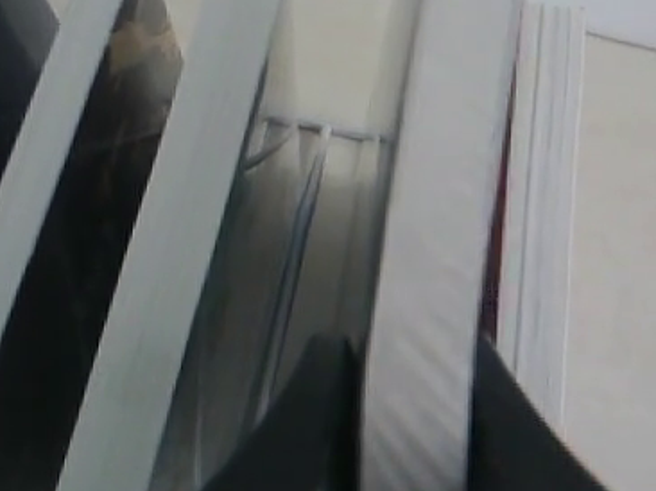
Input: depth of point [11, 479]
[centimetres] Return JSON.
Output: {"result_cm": 20.1}
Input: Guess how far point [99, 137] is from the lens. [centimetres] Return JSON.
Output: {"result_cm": 20.4}
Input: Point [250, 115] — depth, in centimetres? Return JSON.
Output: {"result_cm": 19.9}
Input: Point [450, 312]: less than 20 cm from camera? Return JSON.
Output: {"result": true}
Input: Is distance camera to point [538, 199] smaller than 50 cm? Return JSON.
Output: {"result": true}
